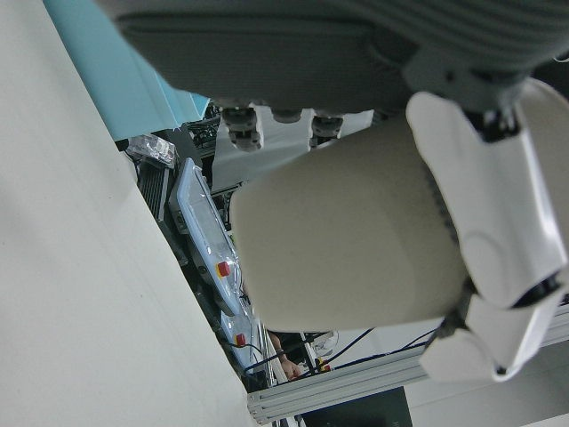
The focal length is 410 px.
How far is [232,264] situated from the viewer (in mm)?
941

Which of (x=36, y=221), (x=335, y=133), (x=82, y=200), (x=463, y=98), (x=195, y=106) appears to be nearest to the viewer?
(x=463, y=98)

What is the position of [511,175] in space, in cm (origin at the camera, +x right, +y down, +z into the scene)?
(4.2, -0.7, 7.6)

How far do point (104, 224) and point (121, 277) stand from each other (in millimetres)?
62

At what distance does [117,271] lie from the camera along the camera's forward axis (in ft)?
1.496

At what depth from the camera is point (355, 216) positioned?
106 mm

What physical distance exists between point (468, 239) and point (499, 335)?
0.109 ft

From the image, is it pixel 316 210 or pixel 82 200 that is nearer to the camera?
pixel 316 210

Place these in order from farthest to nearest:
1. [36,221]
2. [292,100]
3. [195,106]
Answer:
[195,106]
[36,221]
[292,100]

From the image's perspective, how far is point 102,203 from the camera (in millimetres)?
467

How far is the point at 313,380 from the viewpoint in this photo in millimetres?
790

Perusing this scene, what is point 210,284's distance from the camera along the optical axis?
794 mm

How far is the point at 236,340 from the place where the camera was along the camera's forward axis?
39.99 inches

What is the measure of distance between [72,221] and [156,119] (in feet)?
0.650

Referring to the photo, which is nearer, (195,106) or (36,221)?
(36,221)

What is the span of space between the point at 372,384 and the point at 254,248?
0.750m

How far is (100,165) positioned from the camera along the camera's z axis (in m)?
0.488

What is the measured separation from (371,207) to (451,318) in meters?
0.040

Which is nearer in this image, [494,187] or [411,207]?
[494,187]

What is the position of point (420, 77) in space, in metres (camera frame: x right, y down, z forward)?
(0.024, -0.024, 0.074)

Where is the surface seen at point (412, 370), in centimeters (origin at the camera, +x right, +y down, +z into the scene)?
(23.6, 29.5, 76.4)

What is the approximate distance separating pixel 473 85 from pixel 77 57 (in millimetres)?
539

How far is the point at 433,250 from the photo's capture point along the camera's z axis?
0.102 m
